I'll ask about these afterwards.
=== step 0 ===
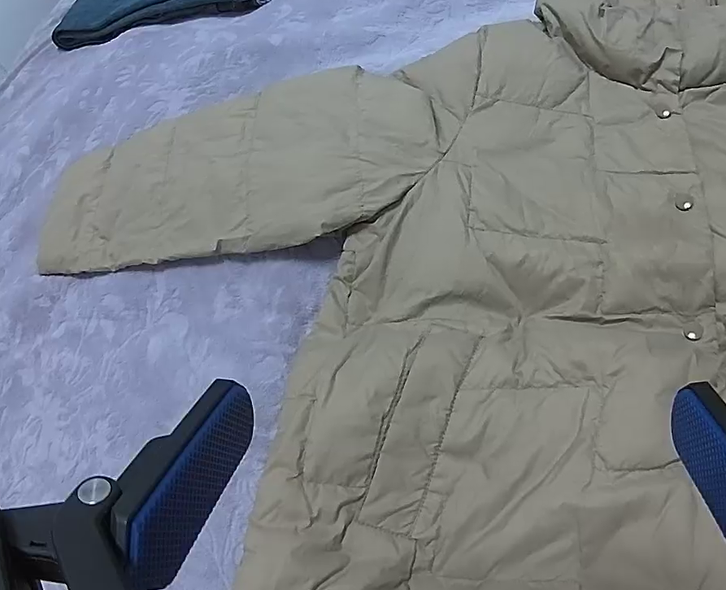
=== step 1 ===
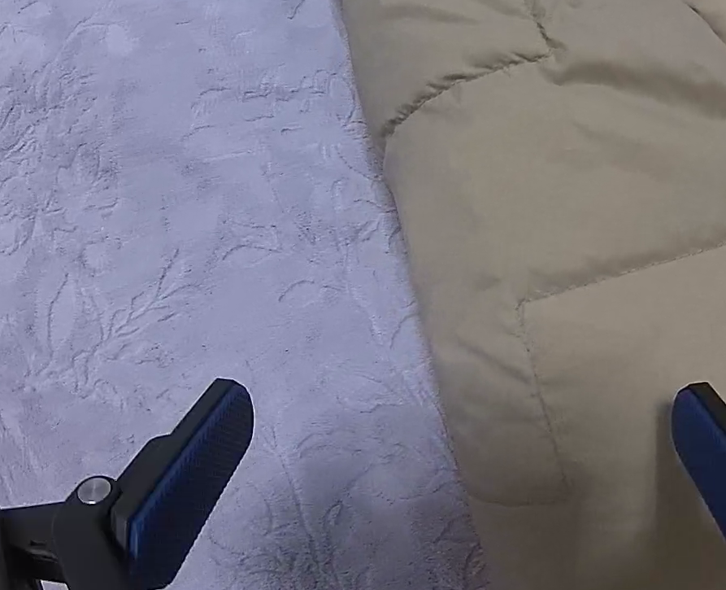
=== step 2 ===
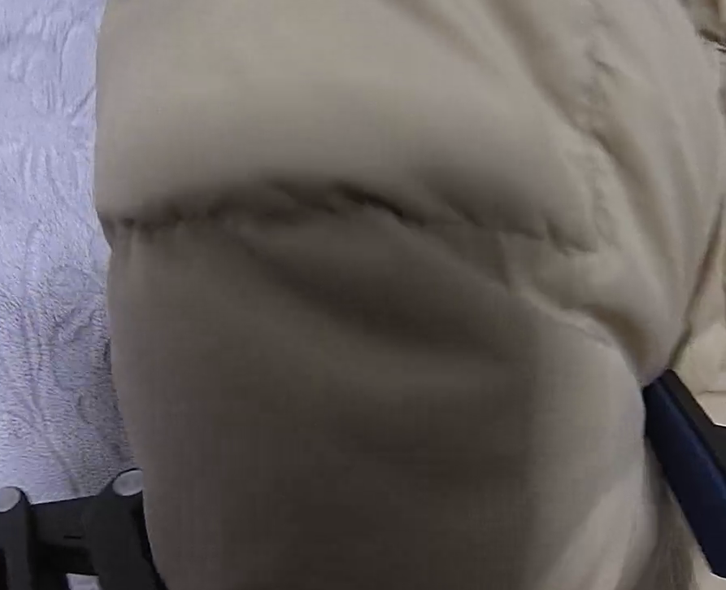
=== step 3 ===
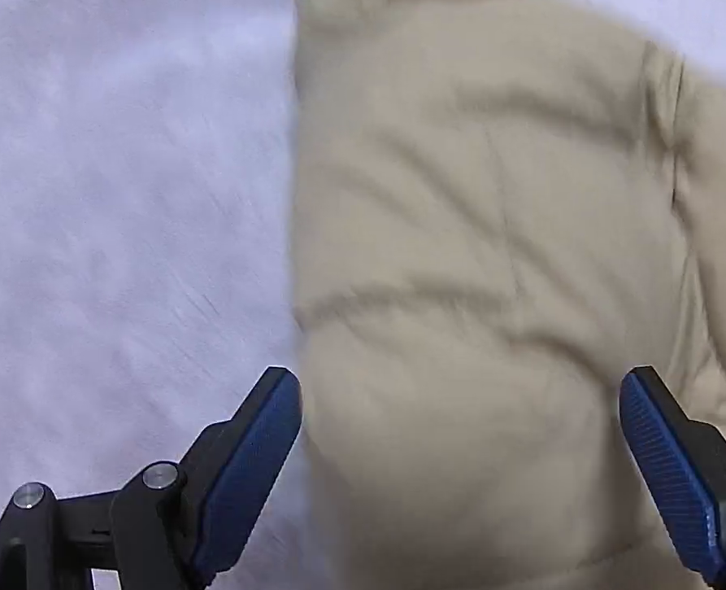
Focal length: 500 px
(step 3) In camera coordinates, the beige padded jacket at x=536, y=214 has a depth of 135 millimetres.
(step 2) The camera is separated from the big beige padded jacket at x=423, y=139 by 61 millimetres.
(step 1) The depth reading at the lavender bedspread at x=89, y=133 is 244 millimetres.
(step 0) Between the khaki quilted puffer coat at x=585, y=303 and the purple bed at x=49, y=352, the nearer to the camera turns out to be the khaki quilted puffer coat.
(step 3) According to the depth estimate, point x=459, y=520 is 118 millimetres from the camera.
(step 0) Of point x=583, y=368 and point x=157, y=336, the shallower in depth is point x=583, y=368.
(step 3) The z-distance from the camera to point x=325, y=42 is 191 millimetres.
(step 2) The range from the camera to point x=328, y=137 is 59 millimetres.
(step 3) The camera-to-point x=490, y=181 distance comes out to 140 millimetres.
